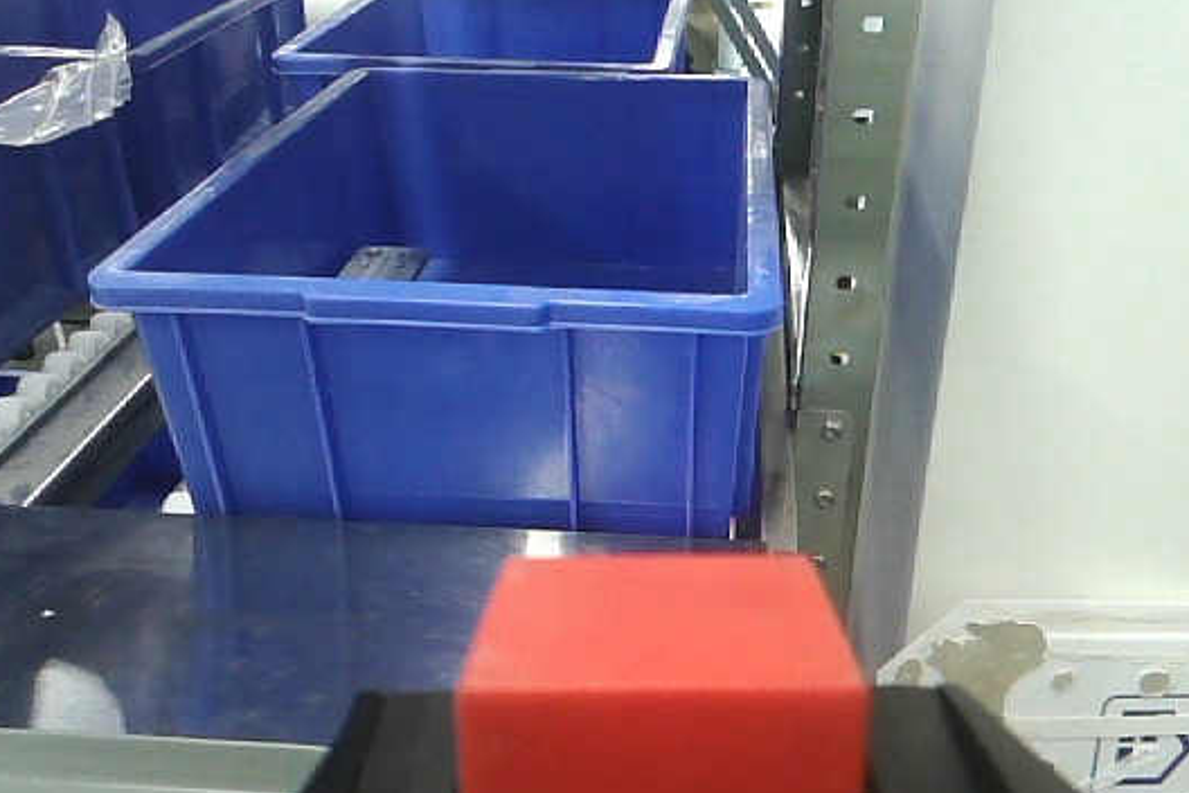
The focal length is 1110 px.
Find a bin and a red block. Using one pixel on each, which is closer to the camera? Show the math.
Bin: pixel (458, 366), depth ≈ 55.8 cm
Red block: pixel (663, 737), depth ≈ 8.8 cm
Depths: 8.8 < 55.8
Closer: red block
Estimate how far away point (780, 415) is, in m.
0.732
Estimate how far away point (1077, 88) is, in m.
0.685
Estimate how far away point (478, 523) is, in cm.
60.9
